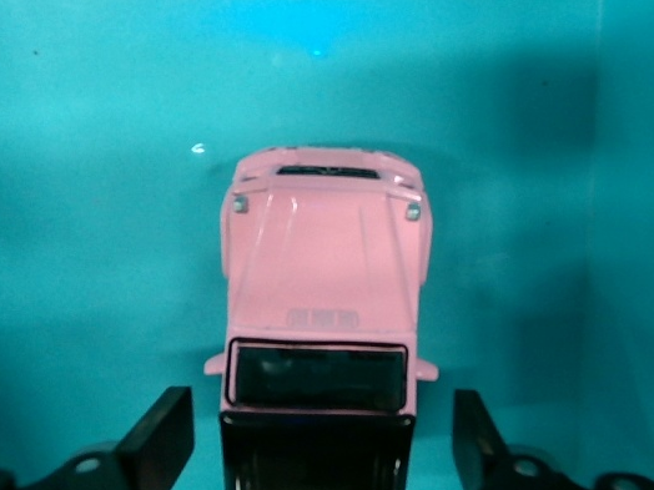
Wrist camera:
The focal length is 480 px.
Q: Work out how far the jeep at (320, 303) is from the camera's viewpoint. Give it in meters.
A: 0.110 meters
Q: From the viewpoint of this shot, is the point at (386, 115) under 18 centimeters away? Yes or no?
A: Yes
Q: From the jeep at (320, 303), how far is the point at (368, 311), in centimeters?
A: 1.1 centimeters
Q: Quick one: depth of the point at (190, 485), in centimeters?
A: 18.4 centimeters
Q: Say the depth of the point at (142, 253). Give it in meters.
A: 0.146 meters
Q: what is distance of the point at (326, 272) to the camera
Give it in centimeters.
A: 10.9 centimeters
